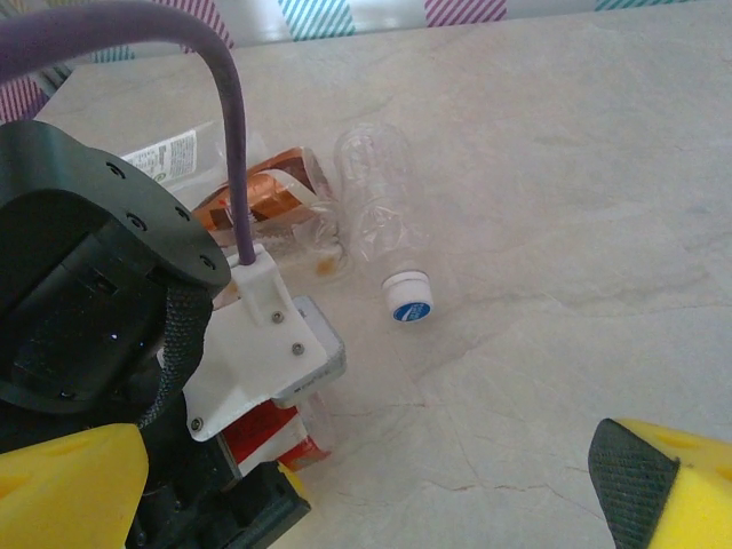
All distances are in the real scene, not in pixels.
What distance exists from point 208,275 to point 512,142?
33.1 centimetres

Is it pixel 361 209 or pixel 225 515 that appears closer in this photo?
pixel 225 515

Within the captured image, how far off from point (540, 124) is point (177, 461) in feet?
1.23

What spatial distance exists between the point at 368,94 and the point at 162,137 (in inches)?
9.86

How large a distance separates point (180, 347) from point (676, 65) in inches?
18.09

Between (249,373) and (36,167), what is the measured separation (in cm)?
11.0

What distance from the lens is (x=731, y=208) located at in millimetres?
306

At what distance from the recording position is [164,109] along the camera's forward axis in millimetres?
562

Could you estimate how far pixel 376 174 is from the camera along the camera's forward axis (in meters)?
0.33

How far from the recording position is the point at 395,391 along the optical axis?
0.984 feet

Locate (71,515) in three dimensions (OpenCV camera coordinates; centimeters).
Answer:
(-4.6, 3.8, 7.1)

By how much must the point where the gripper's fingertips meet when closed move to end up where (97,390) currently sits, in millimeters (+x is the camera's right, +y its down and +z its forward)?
(-78, -2, 37)

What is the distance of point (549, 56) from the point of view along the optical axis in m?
0.43

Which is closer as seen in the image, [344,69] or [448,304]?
[448,304]

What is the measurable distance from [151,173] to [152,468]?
0.31 meters

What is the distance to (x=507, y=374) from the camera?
28.7 centimetres

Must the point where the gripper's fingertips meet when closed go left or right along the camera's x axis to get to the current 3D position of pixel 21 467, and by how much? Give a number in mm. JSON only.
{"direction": "left", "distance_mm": 56}

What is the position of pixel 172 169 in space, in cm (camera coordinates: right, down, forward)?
(-17.1, -9.6, 40.6)

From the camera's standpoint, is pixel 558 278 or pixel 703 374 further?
pixel 558 278

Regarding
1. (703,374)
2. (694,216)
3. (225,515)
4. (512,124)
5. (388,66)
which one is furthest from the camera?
(388,66)

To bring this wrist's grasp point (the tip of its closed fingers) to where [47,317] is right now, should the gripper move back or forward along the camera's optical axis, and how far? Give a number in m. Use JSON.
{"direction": "forward", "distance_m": 0.020}

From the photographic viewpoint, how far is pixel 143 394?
0.542ft

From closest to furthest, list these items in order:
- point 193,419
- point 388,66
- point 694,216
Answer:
point 193,419 < point 694,216 < point 388,66

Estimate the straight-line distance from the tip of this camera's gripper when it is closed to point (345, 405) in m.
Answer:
0.22

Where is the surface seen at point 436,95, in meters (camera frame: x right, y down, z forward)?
(0.075, -0.179, 0.444)

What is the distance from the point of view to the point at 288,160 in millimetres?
350

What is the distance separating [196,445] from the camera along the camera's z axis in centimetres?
19.2
